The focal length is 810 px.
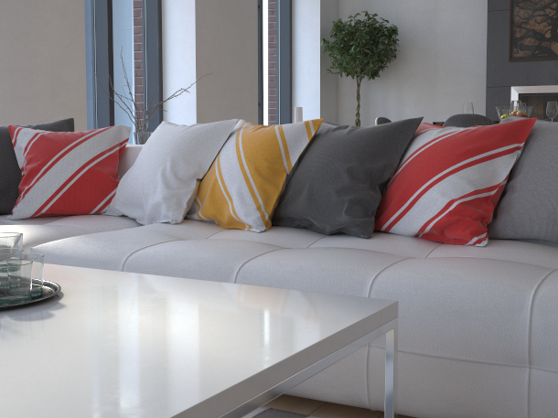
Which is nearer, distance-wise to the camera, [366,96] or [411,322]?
[411,322]

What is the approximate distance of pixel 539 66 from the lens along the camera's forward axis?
766 centimetres

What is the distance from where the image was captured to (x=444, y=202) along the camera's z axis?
2588 mm

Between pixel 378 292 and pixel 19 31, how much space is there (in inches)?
146

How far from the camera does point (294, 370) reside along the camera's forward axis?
50.1 inches

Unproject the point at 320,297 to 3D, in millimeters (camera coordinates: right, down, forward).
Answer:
(87, 185, 1696)

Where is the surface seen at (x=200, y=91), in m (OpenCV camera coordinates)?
(-0.65, -0.97, 6.73)

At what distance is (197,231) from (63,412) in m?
1.96

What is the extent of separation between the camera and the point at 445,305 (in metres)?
2.01

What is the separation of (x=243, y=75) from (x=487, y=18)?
2679 millimetres

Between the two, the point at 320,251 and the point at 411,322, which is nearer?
the point at 411,322

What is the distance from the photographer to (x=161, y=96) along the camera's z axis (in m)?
6.83

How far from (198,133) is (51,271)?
4.27 feet

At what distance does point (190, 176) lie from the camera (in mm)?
3151

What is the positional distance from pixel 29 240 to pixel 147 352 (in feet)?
5.42

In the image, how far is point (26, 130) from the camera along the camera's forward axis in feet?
11.6

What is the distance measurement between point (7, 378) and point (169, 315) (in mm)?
427

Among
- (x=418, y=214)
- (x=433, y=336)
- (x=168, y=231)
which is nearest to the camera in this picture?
(x=433, y=336)

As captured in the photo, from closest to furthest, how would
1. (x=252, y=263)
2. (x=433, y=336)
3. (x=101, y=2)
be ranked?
(x=433, y=336)
(x=252, y=263)
(x=101, y=2)

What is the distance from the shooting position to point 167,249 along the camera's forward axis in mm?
2537

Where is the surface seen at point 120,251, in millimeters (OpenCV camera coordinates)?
(-502, 136, 2571)

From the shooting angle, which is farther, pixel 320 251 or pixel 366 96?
pixel 366 96

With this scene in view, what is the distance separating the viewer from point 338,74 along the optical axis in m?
9.03
